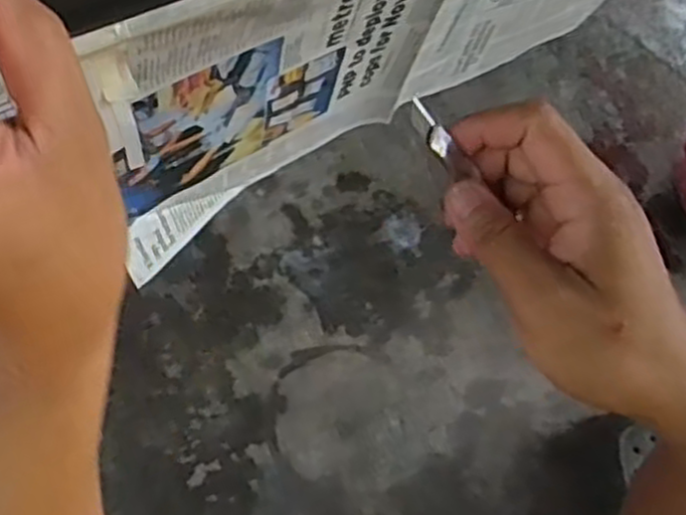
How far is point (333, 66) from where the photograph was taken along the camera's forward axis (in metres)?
0.548

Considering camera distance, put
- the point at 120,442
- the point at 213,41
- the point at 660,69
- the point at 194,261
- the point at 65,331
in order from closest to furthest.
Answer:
the point at 65,331 < the point at 213,41 < the point at 120,442 < the point at 194,261 < the point at 660,69

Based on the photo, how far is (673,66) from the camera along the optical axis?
1.143 m

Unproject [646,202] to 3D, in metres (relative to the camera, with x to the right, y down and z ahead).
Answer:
(0.409, -0.077, 1.071)

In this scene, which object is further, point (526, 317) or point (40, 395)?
point (526, 317)

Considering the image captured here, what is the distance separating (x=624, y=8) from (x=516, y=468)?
722mm

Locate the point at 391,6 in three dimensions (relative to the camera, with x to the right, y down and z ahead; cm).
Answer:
(3.1, -16.8, 50.3)

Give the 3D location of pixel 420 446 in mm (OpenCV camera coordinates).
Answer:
(85, 218, 899)

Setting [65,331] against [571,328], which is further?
[571,328]

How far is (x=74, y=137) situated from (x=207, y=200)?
0.400 meters

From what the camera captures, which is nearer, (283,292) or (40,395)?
(40,395)

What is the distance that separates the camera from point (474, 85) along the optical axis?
3.521 ft

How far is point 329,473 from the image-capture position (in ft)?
2.850

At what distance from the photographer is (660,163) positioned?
3.443 ft

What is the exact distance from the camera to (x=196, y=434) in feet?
2.838

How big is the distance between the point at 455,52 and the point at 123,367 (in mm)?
516

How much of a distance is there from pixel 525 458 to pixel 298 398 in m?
0.264

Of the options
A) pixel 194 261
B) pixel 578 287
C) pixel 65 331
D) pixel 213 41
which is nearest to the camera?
pixel 65 331

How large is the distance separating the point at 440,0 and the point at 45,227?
391 mm

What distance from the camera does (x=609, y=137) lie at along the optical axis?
1102 mm

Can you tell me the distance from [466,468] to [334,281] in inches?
10.47

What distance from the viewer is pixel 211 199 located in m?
0.618

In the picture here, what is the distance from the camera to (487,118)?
0.322 metres
